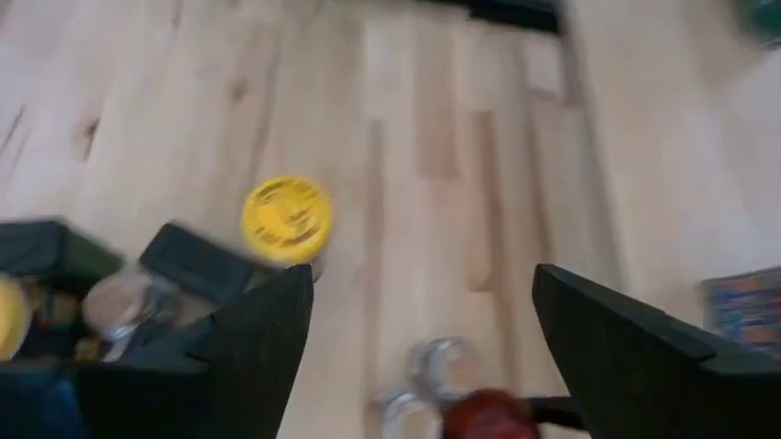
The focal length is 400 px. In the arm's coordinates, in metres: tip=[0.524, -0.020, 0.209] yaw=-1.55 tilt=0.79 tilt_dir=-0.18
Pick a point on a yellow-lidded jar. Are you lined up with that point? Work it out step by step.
Yellow-lidded jar: pixel (288, 211)
Spot straight below the gripper: (350, 350)
Error right in the image ≈ -0.047 m
Error up in the image ≈ 0.060 m
Image right, in the arm's axes = (cos(yaw), sin(yaw)) = (cos(-1.55), sin(-1.55)) = (0.021, -1.000)
Image up, in the arm's axes = (-sin(yaw), cos(yaw)) = (1.000, 0.021)
Move = error right × image right + error up × image up = -0.047 × (0.021, -1.000) + 0.060 × (1.000, 0.021) = (0.059, 0.048) m
New position = tip + move = (0.524, -0.020) + (0.059, 0.048) = (0.583, 0.028) m
Length of the move = √(0.059² + 0.048²) = 0.076 m
Lined up (within 0.02 m)? 0.076 ≥ 0.02, so no
